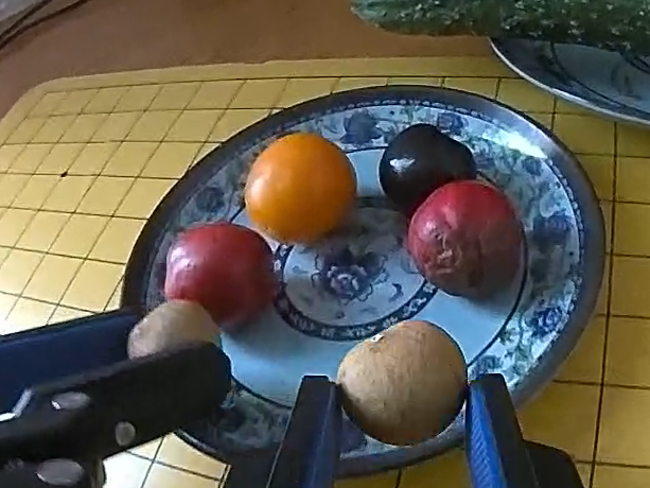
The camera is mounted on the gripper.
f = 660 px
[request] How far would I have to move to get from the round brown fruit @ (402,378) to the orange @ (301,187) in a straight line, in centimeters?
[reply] 9.6
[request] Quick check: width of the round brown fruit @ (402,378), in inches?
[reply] 0.9
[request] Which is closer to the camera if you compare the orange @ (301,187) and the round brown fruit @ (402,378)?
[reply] round brown fruit
